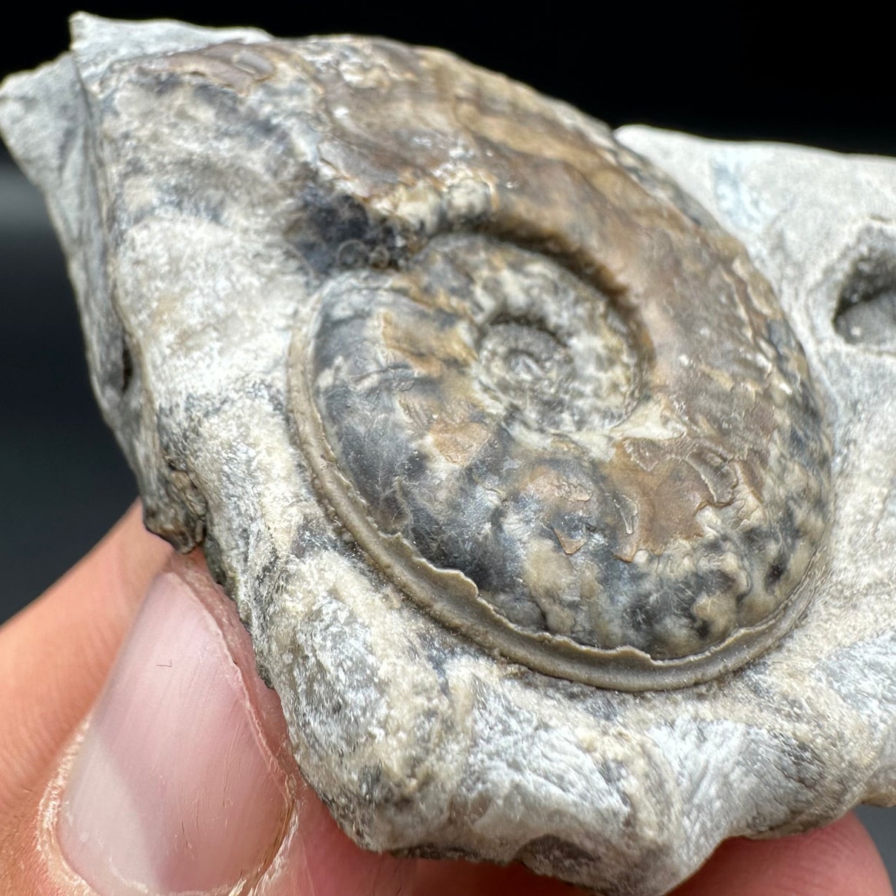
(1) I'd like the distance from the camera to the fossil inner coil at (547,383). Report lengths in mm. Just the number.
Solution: 96
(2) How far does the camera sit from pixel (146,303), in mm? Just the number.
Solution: 94
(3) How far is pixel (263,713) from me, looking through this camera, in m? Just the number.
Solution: 0.096
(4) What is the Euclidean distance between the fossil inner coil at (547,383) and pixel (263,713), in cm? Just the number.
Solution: 2.6
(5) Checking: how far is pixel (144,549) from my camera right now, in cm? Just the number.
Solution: 12.3
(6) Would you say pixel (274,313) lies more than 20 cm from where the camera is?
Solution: no
